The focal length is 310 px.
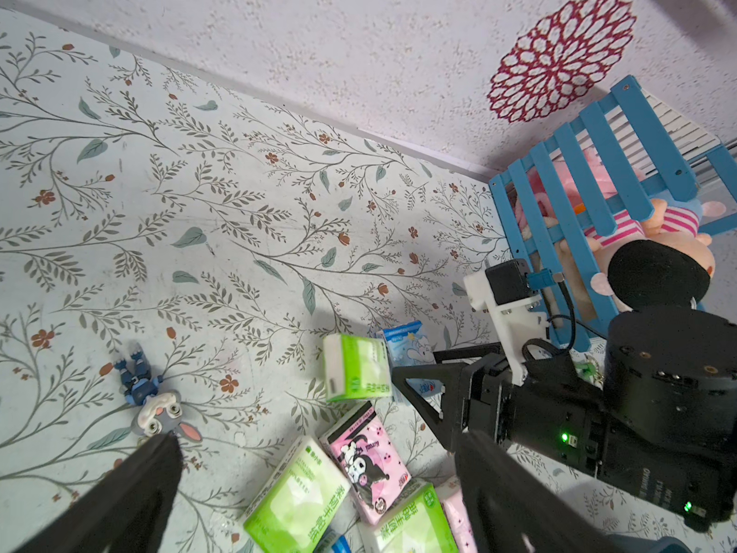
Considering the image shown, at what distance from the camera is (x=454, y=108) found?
51.8 centimetres

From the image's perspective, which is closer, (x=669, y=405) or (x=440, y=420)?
(x=669, y=405)

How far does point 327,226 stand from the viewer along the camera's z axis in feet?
1.24

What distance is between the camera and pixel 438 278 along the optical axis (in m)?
0.45

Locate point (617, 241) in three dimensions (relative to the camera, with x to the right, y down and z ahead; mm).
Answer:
(329, -44, 466)

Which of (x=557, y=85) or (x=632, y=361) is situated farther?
(x=557, y=85)

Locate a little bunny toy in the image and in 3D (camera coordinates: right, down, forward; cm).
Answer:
(154, 406), at (-15.3, 8.7, 20.2)

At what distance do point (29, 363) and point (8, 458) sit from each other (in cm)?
5.7

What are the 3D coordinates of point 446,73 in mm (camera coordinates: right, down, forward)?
(108, -275, 464)

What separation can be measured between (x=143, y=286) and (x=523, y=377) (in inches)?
13.15

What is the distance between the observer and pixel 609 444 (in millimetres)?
234

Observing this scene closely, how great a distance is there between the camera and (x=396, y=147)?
53.1cm

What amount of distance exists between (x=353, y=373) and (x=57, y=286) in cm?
25.2

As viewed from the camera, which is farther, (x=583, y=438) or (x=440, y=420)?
(x=440, y=420)

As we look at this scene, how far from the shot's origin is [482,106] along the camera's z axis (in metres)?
0.52

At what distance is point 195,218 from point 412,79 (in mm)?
362

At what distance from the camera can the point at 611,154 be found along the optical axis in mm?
454

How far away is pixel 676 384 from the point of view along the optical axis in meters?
0.19
